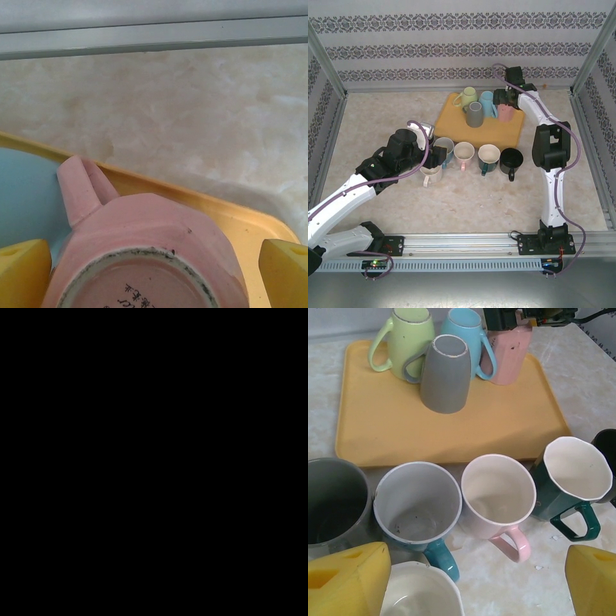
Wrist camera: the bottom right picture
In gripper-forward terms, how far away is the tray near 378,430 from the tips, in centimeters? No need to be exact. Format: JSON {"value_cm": 30}
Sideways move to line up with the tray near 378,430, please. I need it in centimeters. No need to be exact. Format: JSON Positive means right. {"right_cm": -15}
